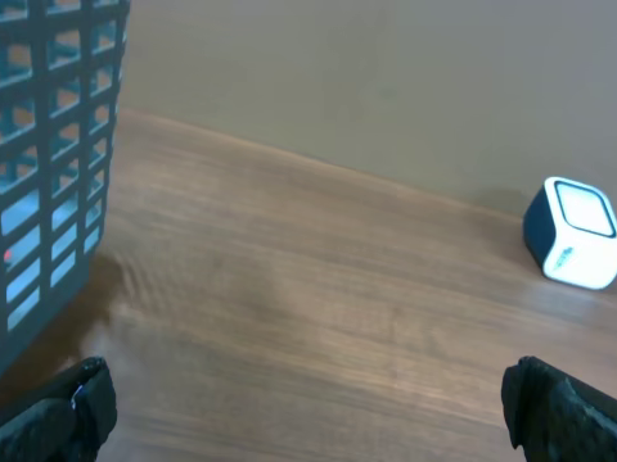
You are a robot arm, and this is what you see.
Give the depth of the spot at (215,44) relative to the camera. 56.1 cm.
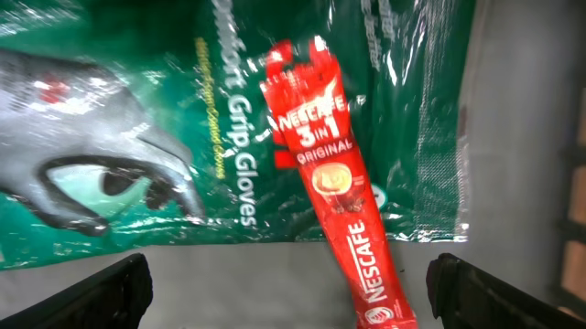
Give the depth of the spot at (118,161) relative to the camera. 14.1 cm.
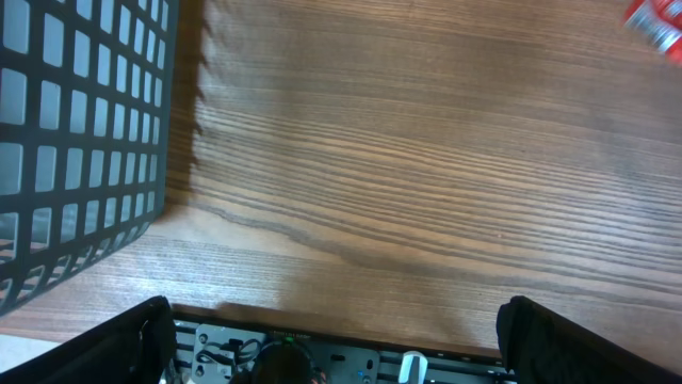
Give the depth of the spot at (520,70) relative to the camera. 37.4 cm.
